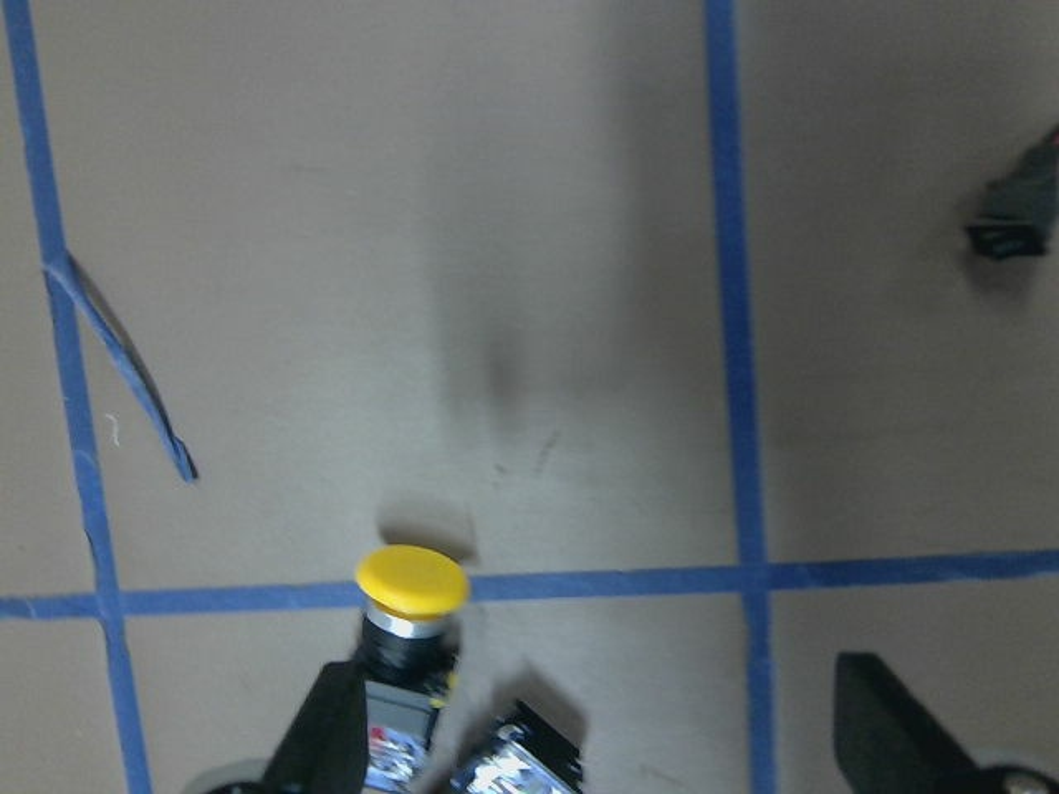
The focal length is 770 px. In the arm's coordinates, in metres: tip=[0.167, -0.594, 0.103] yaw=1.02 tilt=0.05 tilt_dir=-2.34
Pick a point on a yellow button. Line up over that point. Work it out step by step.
Yellow button: at (417, 586)
Spot straight below the gripper: (587, 526)
Gap right in the picture ~ -0.057 m
Gap up in the picture ~ -0.013 m
Picture right, in the arm's axes = (cos(yaw), sin(yaw)) = (cos(1.02), sin(1.02)) = (0.523, 0.852)
Picture up, in the arm's axes = (-sin(yaw), cos(yaw)) = (-0.852, 0.523)
Move = gap right * picture right + gap up * picture up = -0.057 * (0.523, 0.852) + (-0.013) * (-0.852, 0.523) = (-0.019, -0.055) m
New position = tip + move = (0.167, -0.594) + (-0.019, -0.055) = (0.148, -0.649) m
Length of the move = sqrt((-0.019)**2 + (-0.055)**2) = 0.058 m
Already lined up (within 0.02 m)? 0.058 >= 0.02, so no
